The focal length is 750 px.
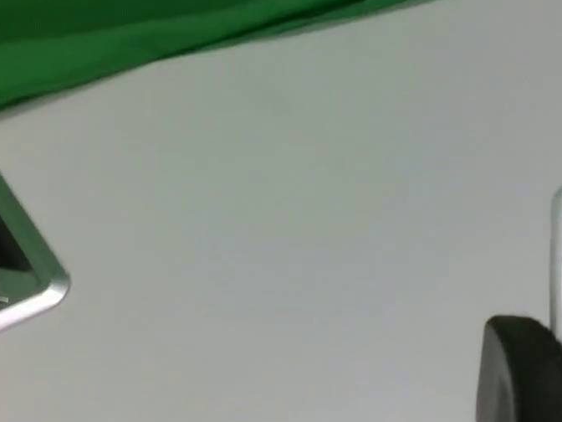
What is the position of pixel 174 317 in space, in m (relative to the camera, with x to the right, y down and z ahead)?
(-0.041, 0.041, 0.295)

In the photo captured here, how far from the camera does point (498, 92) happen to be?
0.42m

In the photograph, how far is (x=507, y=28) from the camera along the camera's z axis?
1.562ft

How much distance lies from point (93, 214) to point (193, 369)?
9.0 cm

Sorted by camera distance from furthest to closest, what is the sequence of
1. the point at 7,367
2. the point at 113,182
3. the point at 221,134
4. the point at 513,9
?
the point at 513,9 > the point at 221,134 > the point at 113,182 > the point at 7,367

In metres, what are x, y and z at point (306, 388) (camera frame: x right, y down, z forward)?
(0.009, 0.064, 0.278)

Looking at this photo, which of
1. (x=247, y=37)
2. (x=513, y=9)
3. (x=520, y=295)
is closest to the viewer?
(x=520, y=295)

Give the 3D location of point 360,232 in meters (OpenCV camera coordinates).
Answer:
(0.036, 0.009, 0.336)

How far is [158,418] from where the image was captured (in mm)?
264

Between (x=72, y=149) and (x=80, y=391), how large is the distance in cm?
13.1

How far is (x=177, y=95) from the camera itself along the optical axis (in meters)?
0.40

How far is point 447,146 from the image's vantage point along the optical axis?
0.39 meters

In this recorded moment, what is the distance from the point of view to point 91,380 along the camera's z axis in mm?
272

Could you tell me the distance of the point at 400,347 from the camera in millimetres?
294

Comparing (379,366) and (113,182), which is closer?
(379,366)

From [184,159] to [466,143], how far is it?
0.476 feet

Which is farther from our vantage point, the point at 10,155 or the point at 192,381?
the point at 10,155

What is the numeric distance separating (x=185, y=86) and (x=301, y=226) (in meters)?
0.12

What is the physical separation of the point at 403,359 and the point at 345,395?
0.094 feet

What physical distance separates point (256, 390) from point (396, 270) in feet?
0.28

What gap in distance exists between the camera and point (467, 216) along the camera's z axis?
1.148ft

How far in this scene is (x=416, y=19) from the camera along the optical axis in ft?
1.55

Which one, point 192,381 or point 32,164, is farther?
point 32,164
